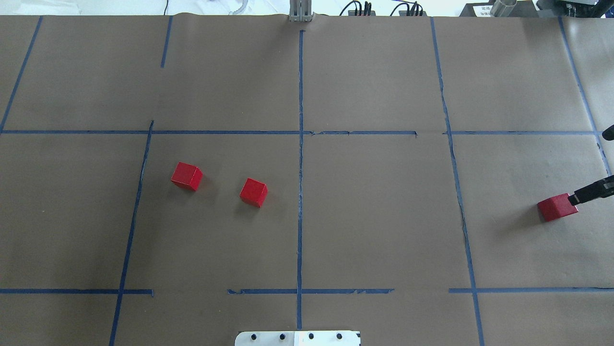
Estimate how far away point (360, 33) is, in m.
1.02
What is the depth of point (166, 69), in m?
0.97
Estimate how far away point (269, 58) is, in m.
0.98
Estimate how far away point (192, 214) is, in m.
0.82
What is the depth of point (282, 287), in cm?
75.9
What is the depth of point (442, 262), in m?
0.79
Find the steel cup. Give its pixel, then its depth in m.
(500, 8), 1.075 m
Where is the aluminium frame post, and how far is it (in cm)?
(300, 10), 99.3 cm
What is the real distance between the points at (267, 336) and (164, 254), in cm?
30.5
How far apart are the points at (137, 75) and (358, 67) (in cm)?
63.3
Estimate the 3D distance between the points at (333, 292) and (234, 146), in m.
0.44
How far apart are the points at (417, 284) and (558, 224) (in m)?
0.39
